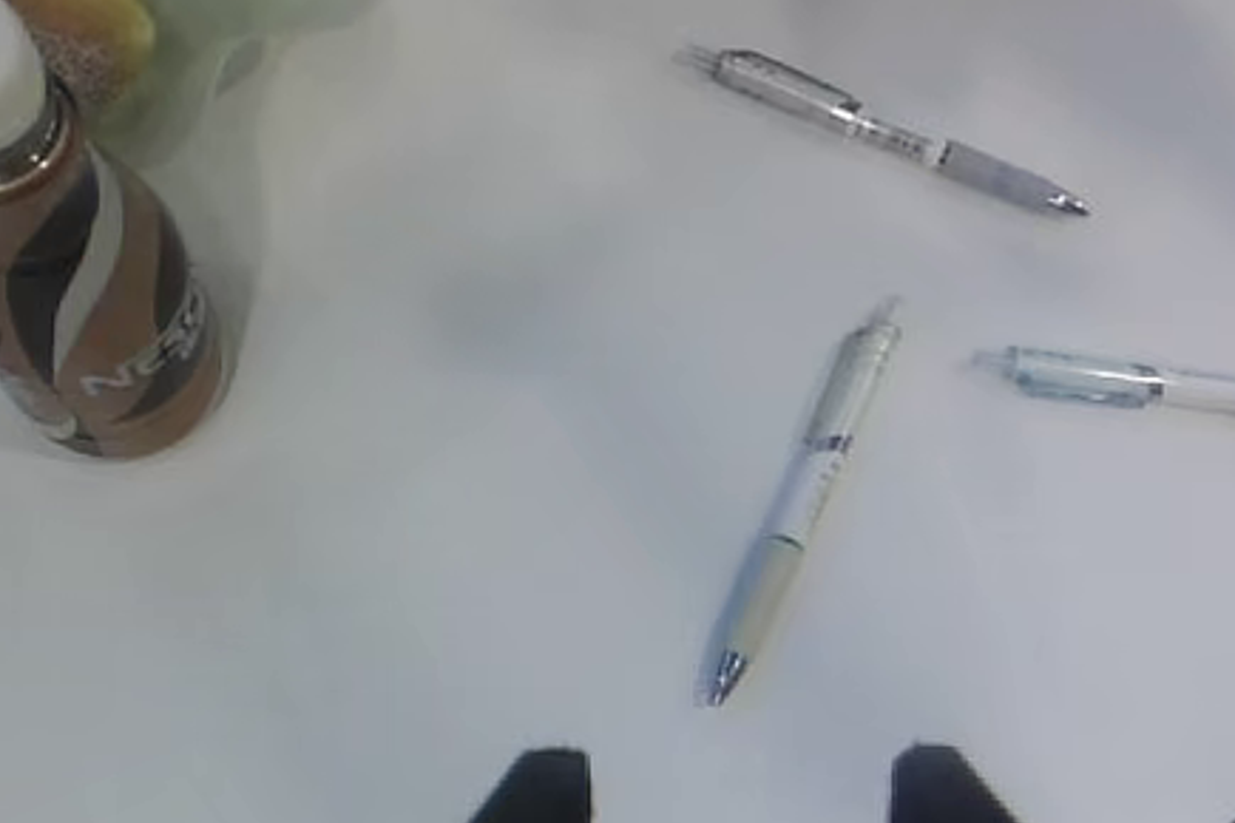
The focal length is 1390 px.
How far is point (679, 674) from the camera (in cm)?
41.8
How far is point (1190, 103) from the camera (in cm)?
51.5
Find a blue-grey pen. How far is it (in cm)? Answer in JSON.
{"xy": [756, 75], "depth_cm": 47.9}
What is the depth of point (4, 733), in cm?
38.2
